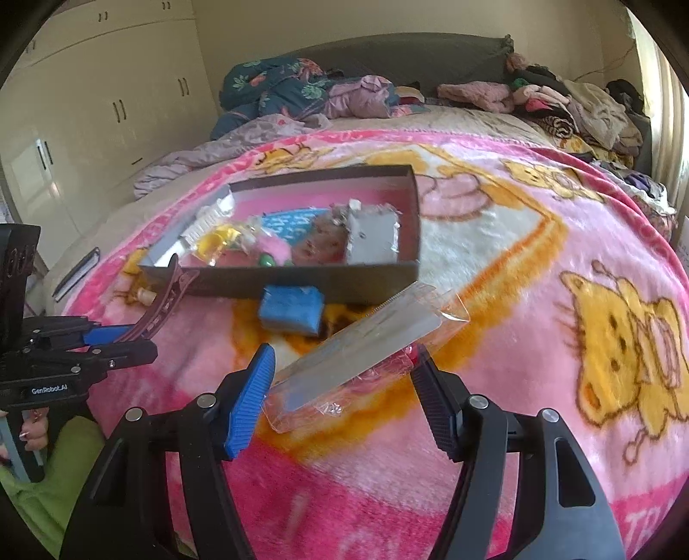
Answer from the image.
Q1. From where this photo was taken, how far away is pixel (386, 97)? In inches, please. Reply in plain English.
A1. The distance from the camera to pixel (386, 97) is 38.8 inches.

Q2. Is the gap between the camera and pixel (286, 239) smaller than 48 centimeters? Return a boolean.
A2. true

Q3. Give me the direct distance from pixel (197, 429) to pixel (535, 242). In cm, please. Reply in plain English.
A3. Between pixel (197, 429) and pixel (535, 242), the distance is 31.1 centimeters.

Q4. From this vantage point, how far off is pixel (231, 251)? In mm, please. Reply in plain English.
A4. In this image, the depth of pixel (231, 251) is roughly 295 millimeters.

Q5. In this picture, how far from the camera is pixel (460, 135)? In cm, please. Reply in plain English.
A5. In this image, the depth of pixel (460, 135) is roughly 60.5 centimeters.

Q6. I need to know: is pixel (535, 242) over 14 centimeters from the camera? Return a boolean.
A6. true

